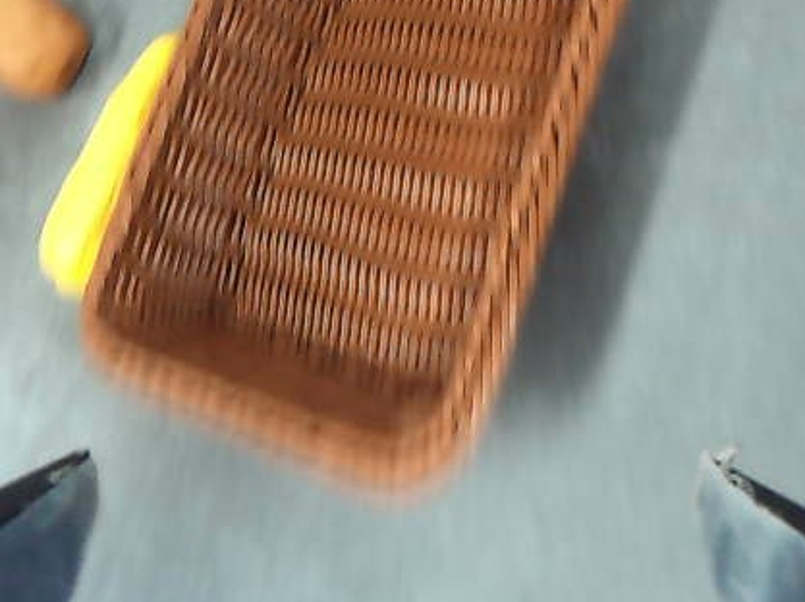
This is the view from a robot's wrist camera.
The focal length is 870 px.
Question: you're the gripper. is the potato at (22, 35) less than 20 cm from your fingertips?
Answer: no

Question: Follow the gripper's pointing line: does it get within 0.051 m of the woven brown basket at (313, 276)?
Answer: no

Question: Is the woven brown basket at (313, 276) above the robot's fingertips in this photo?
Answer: yes

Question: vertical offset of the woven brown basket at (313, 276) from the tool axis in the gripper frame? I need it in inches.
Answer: 2.3 in down

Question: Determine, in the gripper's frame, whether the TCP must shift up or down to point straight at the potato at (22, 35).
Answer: up

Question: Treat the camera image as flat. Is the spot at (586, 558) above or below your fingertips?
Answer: below

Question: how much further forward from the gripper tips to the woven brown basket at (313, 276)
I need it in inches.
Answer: approx. 10.3 in

